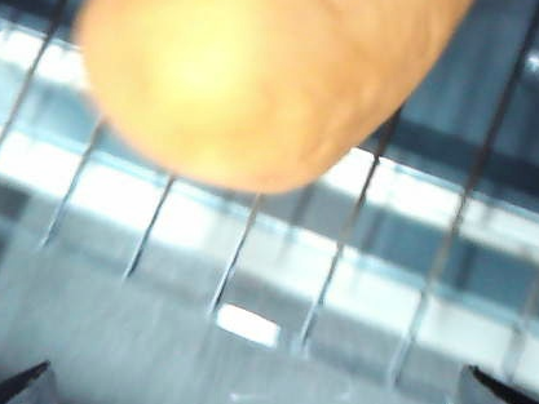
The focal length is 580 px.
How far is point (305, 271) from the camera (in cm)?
22.0
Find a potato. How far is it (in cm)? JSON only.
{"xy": [239, 71], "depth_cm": 11.2}
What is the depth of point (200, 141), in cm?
12.4
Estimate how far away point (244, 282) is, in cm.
22.3
